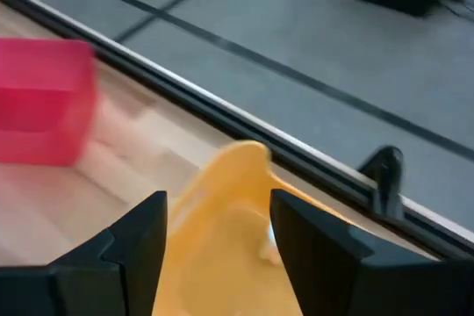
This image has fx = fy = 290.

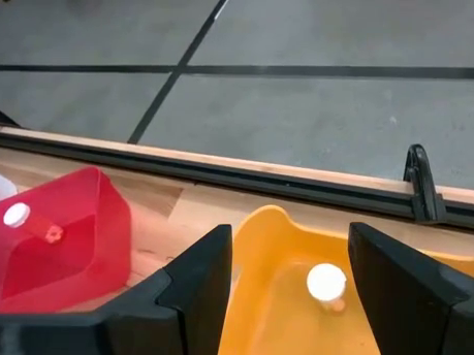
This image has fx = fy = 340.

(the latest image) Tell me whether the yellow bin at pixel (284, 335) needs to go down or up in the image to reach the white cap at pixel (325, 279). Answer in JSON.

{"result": "up"}

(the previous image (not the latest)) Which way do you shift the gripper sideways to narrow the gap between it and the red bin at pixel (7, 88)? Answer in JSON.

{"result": "left"}

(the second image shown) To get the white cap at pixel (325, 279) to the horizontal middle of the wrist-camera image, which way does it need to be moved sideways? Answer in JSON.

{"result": "left"}

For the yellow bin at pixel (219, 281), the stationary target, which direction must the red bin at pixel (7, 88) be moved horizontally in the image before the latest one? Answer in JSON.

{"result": "right"}

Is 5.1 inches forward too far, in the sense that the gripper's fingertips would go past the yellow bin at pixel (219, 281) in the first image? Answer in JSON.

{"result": true}

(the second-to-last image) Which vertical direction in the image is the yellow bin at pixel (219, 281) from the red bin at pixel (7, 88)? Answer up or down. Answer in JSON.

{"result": "down"}

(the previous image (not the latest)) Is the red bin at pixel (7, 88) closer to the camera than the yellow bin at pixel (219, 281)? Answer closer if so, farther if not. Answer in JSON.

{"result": "farther"}

